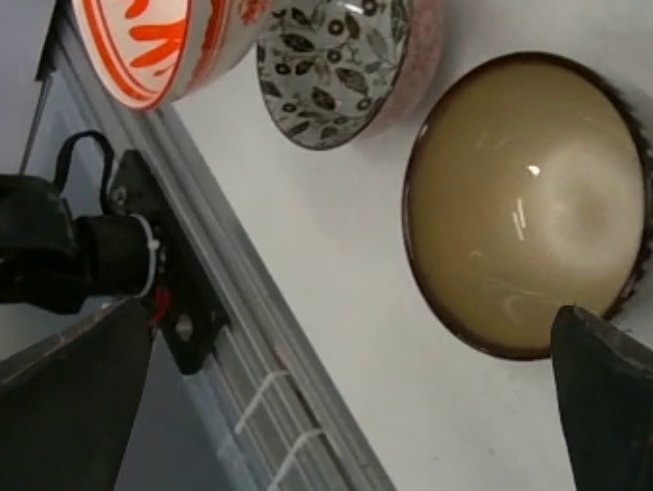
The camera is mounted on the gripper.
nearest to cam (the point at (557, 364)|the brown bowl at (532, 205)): the point at (557, 364)
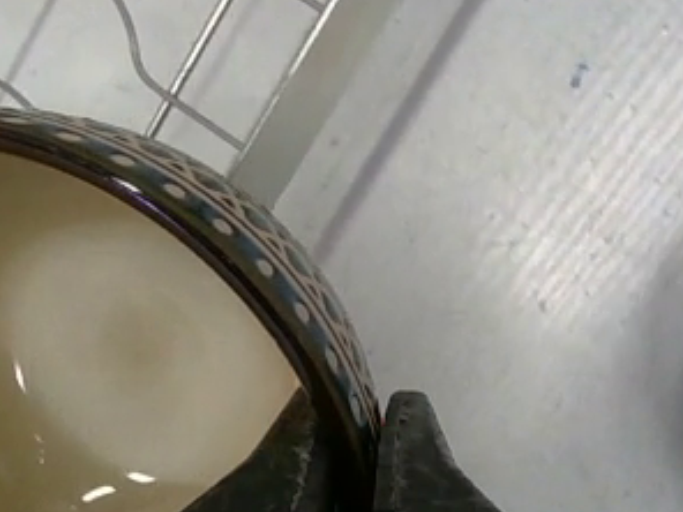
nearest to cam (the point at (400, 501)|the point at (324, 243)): the point at (400, 501)
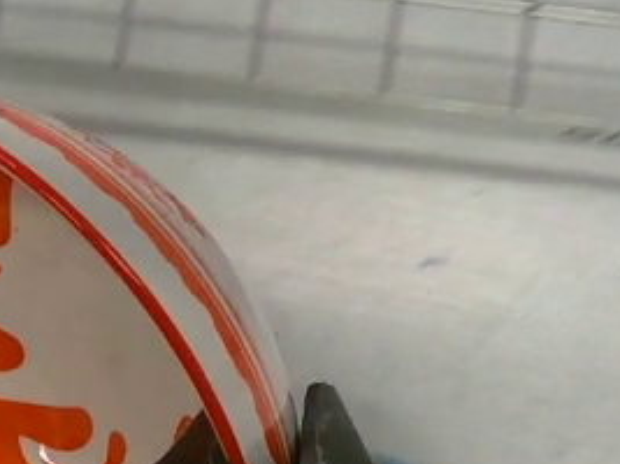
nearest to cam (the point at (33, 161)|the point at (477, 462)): the point at (33, 161)
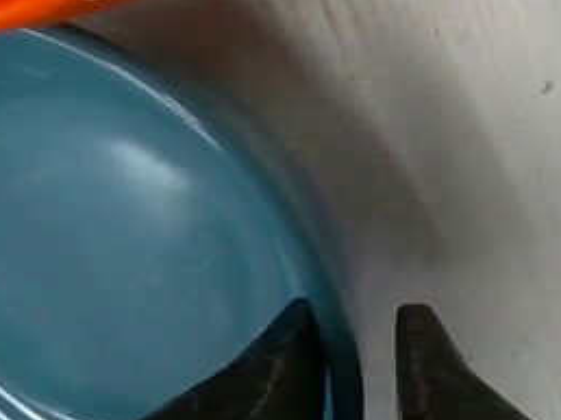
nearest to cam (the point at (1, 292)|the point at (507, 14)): the point at (507, 14)
